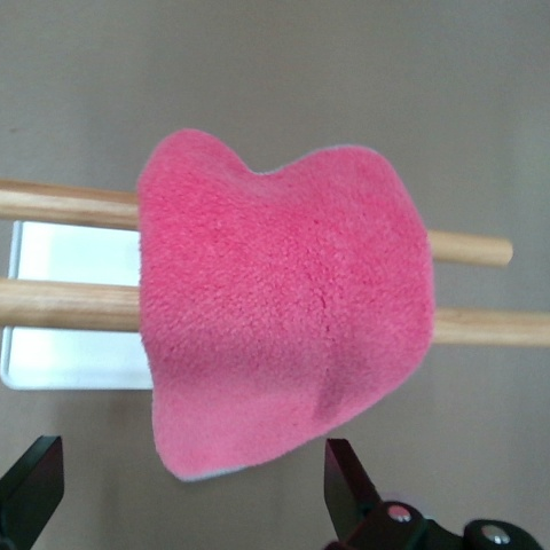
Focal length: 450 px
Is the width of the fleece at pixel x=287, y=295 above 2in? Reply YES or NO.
YES

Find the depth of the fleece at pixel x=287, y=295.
approx. 133mm

